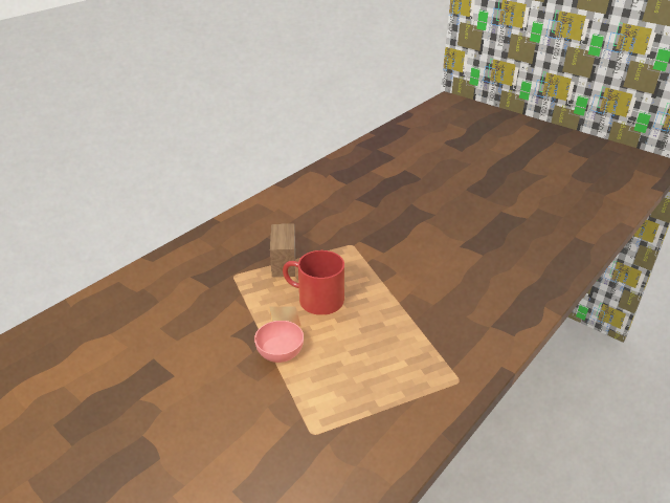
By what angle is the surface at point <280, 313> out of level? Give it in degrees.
11 degrees
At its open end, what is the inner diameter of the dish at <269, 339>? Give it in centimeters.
8.0 cm
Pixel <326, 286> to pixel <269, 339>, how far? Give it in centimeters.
13.6 cm
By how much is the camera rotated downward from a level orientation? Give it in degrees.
36 degrees
